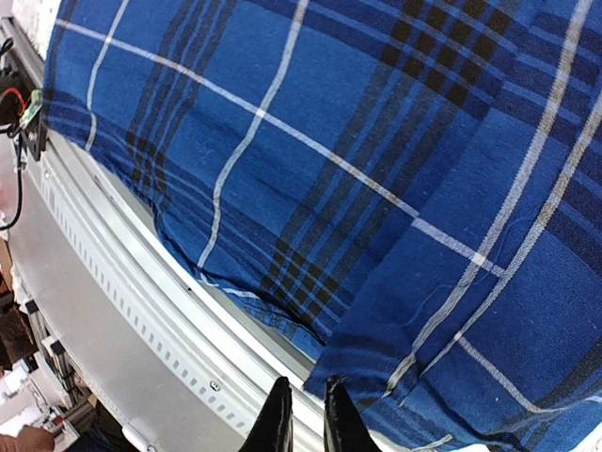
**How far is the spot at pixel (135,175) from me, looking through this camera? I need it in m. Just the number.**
0.180

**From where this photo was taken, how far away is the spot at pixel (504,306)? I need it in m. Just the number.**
0.094

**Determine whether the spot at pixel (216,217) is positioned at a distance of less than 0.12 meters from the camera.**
Nope

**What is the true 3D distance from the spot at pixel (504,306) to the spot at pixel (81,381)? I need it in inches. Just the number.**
35.0

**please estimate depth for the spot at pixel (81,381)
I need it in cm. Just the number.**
60.7

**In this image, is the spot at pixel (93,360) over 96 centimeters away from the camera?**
Nope

